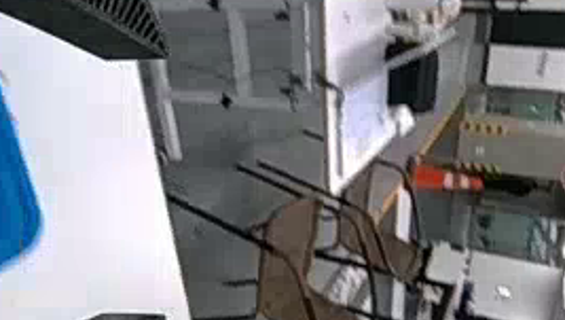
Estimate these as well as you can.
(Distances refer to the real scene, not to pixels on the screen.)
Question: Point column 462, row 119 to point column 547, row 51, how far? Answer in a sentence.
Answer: The real-world distance between point column 462, row 119 and point column 547, row 51 is approximately 2.40 m.

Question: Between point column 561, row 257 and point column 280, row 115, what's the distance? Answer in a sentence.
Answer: Point column 561, row 257 and point column 280, row 115 are 10.29 m apart.

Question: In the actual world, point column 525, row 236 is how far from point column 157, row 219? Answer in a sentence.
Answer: The 3D distance between point column 525, row 236 and point column 157, row 219 comes to 11.51 m.

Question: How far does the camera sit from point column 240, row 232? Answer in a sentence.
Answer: The scene depth at point column 240, row 232 is 1.47 m.

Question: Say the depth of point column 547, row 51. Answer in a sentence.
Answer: Looking through the camera, point column 547, row 51 is about 8.43 m away.

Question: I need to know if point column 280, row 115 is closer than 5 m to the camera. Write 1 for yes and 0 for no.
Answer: 1

